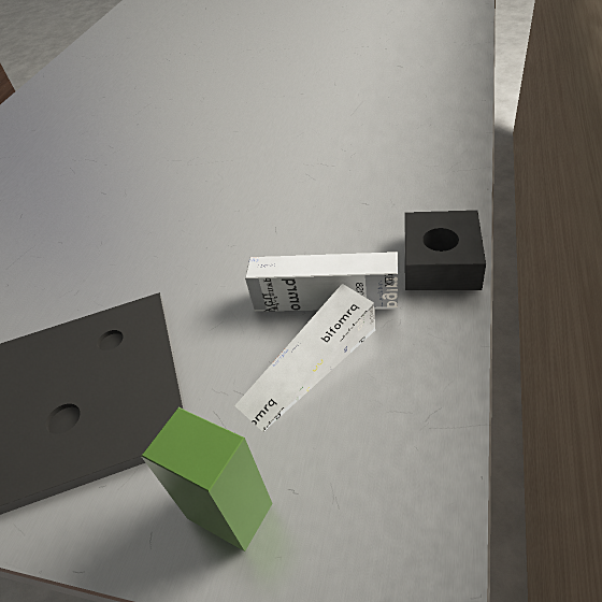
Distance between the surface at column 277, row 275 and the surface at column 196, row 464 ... 23.2 centimeters
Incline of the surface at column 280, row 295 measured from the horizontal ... 90°
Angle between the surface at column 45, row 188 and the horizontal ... 0°
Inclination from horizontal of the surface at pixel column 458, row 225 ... 0°
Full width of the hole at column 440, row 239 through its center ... 3.6 centimeters
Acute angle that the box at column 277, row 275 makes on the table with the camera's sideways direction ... 5°
